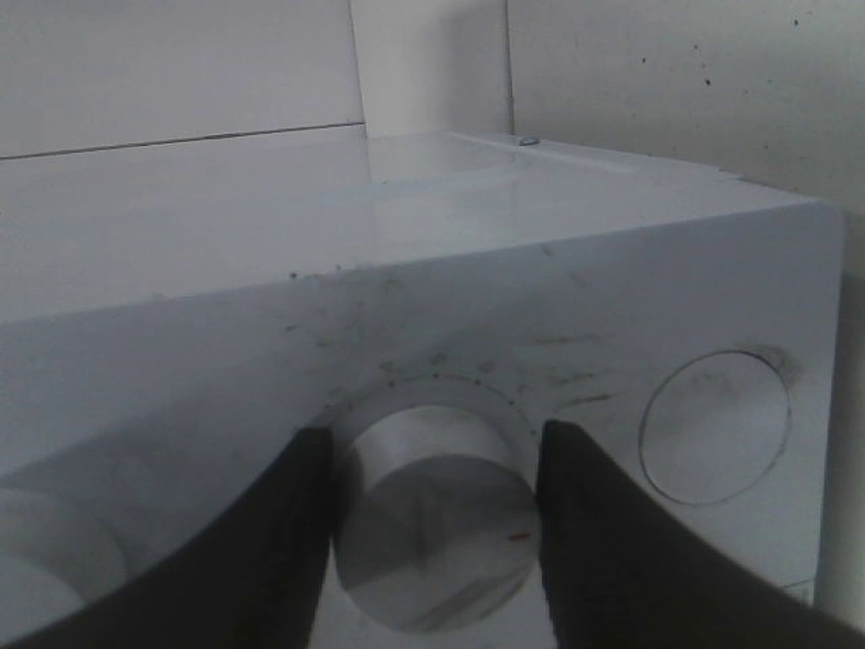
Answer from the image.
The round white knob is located 0.9 cm from the end effector's fingertips.
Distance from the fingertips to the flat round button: 6.3 cm.
